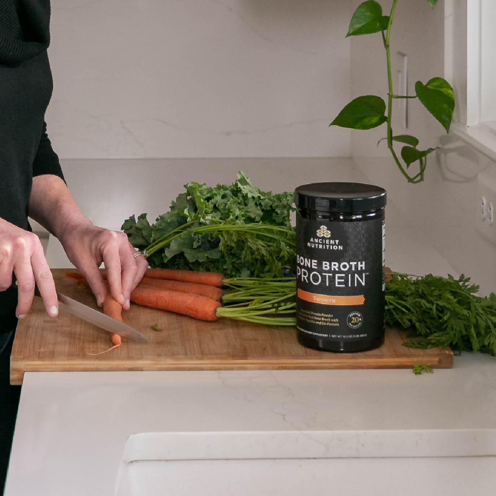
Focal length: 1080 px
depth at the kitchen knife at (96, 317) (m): 1.23
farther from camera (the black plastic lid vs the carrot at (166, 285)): carrot
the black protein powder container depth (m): 1.17
